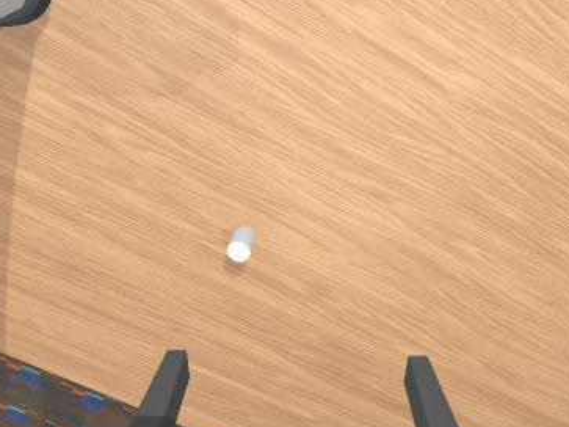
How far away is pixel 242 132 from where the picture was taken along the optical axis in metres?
0.404

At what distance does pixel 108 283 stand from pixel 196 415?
0.211 metres

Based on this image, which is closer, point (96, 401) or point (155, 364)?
point (155, 364)

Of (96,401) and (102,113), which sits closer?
(102,113)

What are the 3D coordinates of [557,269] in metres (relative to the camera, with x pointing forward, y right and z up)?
(0.432, 0.267, -0.055)

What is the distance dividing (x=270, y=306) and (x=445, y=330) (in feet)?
0.624

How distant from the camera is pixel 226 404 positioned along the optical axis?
21.75 inches

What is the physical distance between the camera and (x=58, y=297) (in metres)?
0.502

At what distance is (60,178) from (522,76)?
0.416 metres

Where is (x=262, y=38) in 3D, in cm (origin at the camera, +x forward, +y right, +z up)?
(37.0, -1.7, 13.8)

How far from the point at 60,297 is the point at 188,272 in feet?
0.499

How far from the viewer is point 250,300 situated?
481 mm

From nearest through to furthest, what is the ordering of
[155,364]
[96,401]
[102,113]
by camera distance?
[102,113], [155,364], [96,401]

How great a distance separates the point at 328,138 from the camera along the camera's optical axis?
39.9cm

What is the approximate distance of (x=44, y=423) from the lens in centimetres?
165.1

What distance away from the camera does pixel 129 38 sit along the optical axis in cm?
38.0

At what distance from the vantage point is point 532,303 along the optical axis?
1.481 feet
